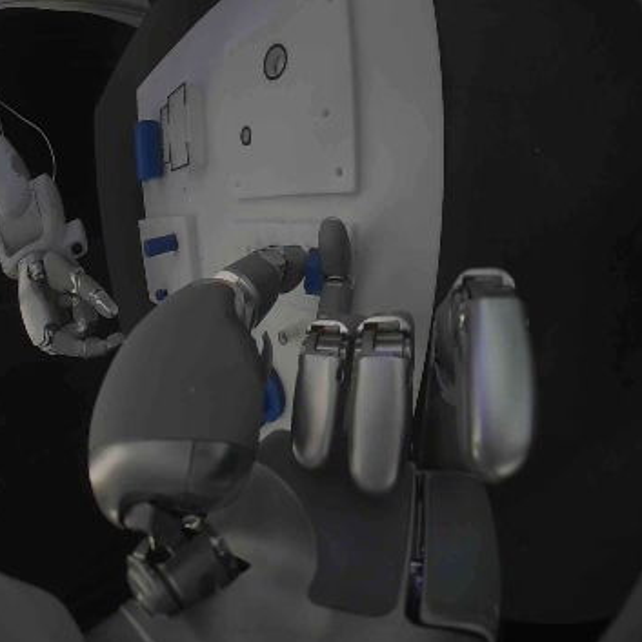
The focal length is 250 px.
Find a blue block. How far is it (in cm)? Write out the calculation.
Position in the image: (146, 133)
Endpoints: (149, 120), (149, 179)
Size in pixels = 179 - 120 = 59 px
Real size ~ 5.8 cm
Depth = focal length * real size / size in pixels = 250 * 5.8 / 59 = 24.6 cm
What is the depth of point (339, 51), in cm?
12.0
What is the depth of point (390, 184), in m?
0.132
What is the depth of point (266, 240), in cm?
18.6
